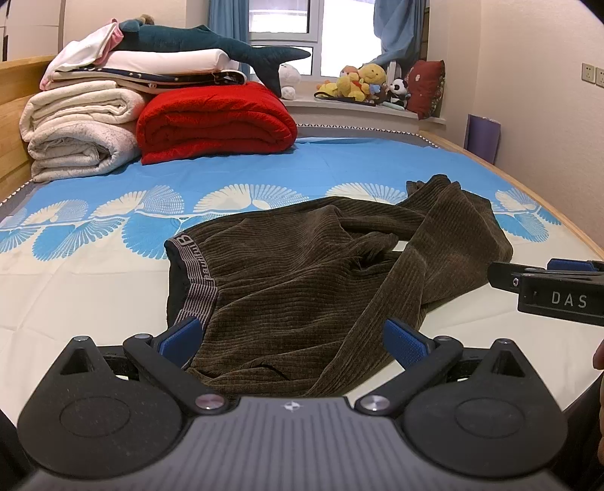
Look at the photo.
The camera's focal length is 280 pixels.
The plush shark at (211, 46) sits 0.847 metres from the camera.
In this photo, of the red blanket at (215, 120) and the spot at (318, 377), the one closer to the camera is the spot at (318, 377).
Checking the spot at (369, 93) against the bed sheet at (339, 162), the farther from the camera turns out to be the spot at (369, 93).
